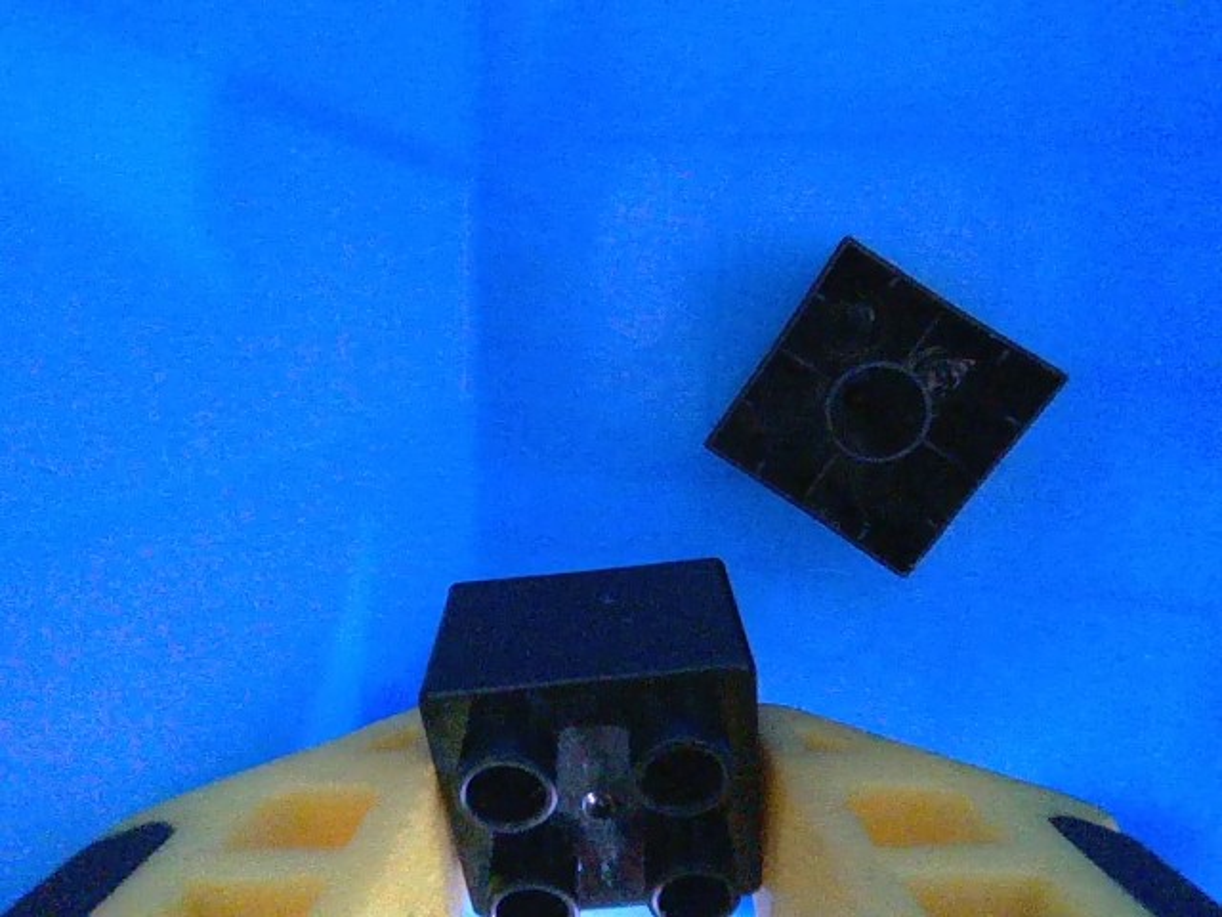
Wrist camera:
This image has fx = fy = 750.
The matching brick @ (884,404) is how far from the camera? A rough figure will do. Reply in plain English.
In camera coordinates, the matching brick @ (884,404) has a depth of 10 cm.
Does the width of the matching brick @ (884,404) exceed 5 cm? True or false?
false
